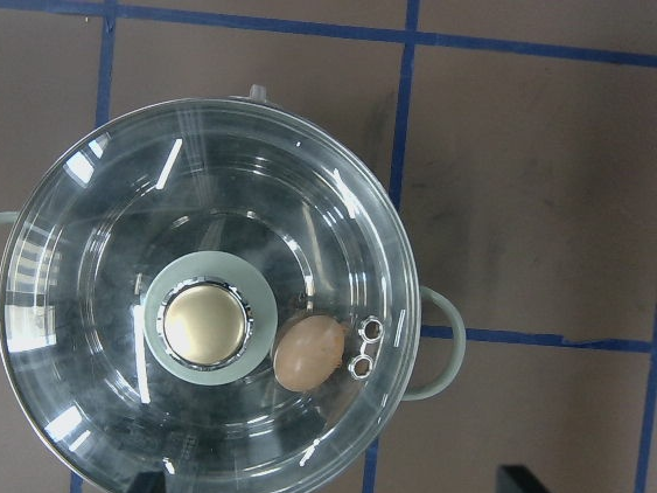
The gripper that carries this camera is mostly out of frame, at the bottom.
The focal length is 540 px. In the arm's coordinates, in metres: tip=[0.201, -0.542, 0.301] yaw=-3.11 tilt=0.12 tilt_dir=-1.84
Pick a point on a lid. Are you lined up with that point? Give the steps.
Lid: at (209, 312)
Spot straight below the gripper: (294, 373)
Offset right in the picture ≈ -0.044 m
Offset up in the picture ≈ 0.047 m
Picture right, in the arm's axes = (cos(yaw), sin(yaw)) = (cos(-3.11), sin(-3.11)) = (-1.000, -0.032)
Picture up, in the arm's axes = (-sin(yaw), cos(yaw)) = (0.032, -1.000)
Move = offset right · picture right + offset up · picture up = -0.044 · (-1.000, -0.032) + 0.047 · (0.032, -1.000) = (0.046, -0.046) m
Target = tip + move = (0.201, -0.542) + (0.046, -0.046) = (0.247, -0.588) m
Length of the move = √(0.046² + (-0.046)²) = 0.065 m
Lined up (within 0.02 m)? 0.065 ≥ 0.02, so no
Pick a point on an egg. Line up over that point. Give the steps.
Egg: at (308, 355)
Spot straight below the gripper: (294, 373)
Offset right in the picture ≈ 0.009 m
Offset up in the picture ≈ 0.013 m
Picture right, in the arm's axes = (cos(yaw), sin(yaw)) = (cos(-3.11), sin(-3.11)) = (-1.000, -0.032)
Picture up, in the arm's axes = (-sin(yaw), cos(yaw)) = (0.032, -1.000)
Move = offset right · picture right + offset up · picture up = 0.009 · (-1.000, -0.032) + 0.013 · (0.032, -1.000) = (-0.009, -0.013) m
Target = tip + move = (0.201, -0.542) + (-0.009, -0.013) = (0.192, -0.555) m
Length of the move = √((-0.009)² + (-0.013)²) = 0.016 m
Already lined up (within 0.02 m)? 0.016 < 0.02, so yes
